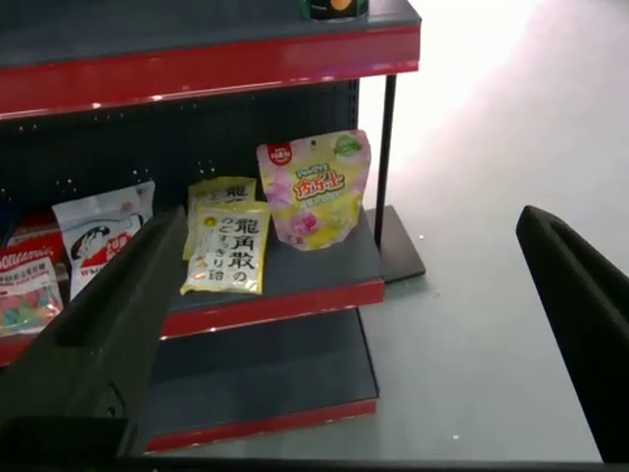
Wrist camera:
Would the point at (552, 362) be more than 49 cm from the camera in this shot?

yes

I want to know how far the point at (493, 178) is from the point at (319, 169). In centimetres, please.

They're about 118.6 cm apart.

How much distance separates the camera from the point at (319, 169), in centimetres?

Approximately 66.2 cm.

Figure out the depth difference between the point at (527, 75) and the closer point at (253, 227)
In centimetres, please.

Just about 121.0 cm.

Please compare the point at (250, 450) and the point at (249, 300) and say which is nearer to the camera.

The point at (249, 300) is nearer the lens.

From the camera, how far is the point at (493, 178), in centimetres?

It's 163.2 cm away.

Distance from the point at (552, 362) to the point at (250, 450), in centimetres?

Close to 83.3 cm.

